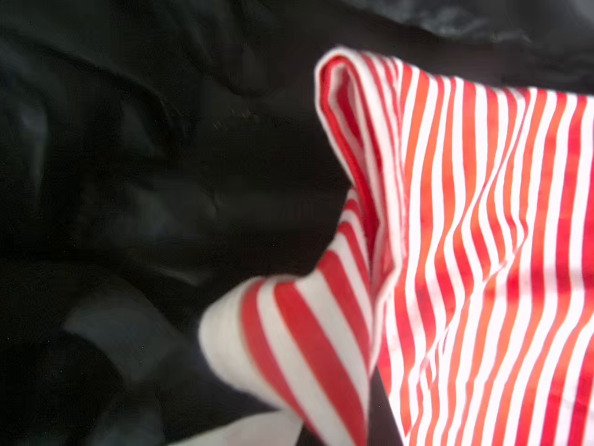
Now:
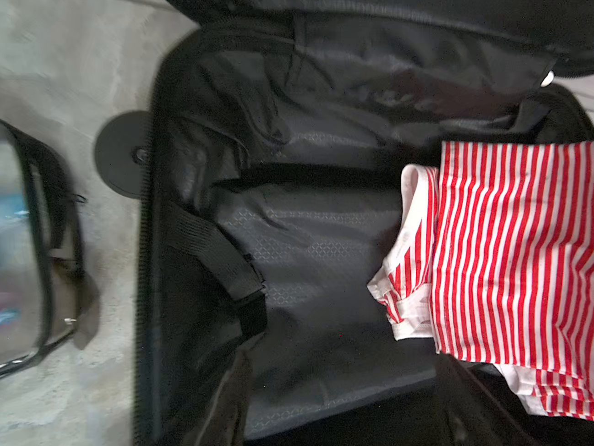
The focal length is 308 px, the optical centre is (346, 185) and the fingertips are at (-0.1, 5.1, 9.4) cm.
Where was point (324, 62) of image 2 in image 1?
out of view
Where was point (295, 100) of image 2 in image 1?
[272, 5]
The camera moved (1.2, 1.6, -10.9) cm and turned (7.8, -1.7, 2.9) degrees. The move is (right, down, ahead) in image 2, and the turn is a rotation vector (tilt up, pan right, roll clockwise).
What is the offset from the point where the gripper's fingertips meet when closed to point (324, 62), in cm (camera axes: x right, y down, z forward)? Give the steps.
Same point in image 1: out of view, so can't triangulate
Depth: about 20.8 cm
Right of the camera: about -1.5 cm
Down from the camera: about -7.8 cm
From the fingertips = (right, down, depth) - fingertips = (-1.5, -7.8, 20.8) - (-0.1, 5.1, 9.4) = (-1.4, -12.9, 11.4) cm
Is that point where the fingertips would close? no
